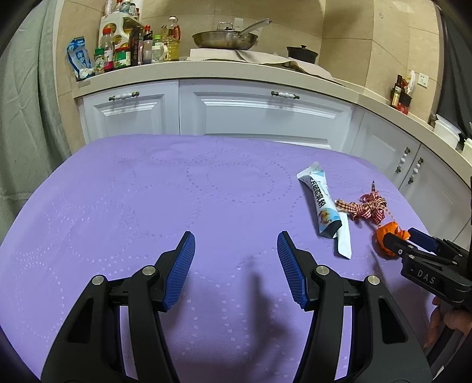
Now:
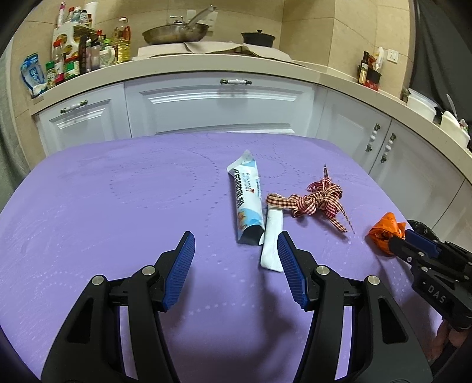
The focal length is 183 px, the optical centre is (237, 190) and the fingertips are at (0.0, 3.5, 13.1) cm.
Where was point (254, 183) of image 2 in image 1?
[326, 190]
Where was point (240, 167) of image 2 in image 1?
[313, 175]
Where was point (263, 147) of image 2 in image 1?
[320, 160]
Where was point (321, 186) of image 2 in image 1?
[372, 197]
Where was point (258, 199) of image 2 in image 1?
[332, 202]
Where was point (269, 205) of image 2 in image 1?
[337, 208]
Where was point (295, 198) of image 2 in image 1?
[354, 205]
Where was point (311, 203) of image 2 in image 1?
[368, 209]
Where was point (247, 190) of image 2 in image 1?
[325, 194]
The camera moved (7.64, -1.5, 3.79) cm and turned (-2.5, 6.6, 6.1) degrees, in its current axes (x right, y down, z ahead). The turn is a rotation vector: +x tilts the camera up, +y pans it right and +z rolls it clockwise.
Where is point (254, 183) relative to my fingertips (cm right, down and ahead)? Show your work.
In image 1: (326, 190)
Lens distortion: too large to triangulate
Depth ≈ 21.2 cm
Right of the camera = (x - centre x) · depth / focal length = (254 - 237) · 21.2 / 183 = 2.0 cm
Down from the camera = (y - centre y) · depth / focal length = (183 - 190) · 21.2 / 183 = -0.8 cm
From the fingertips = (right, down, depth) - fingertips = (2.0, -0.8, 21.2) - (0.0, 3.5, 13.1) = (2.0, -4.3, 8.1) cm
Would the fingertips close on that exact spot? no
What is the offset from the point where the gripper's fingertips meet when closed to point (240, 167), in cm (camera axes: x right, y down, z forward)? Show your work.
In image 1: (313, 175)
Lens distortion: too large to triangulate
Depth ≈ 22.7 cm
Right of the camera = (x - centre x) · depth / focal length = (240 - 237) · 22.7 / 183 = 0.4 cm
Down from the camera = (y - centre y) · depth / focal length = (167 - 190) · 22.7 / 183 = -2.9 cm
From the fingertips = (right, down, depth) - fingertips = (0.4, -2.9, 22.7) - (0.0, 3.5, 13.1) = (0.4, -6.4, 9.6) cm
Would the fingertips close on that exact spot? no
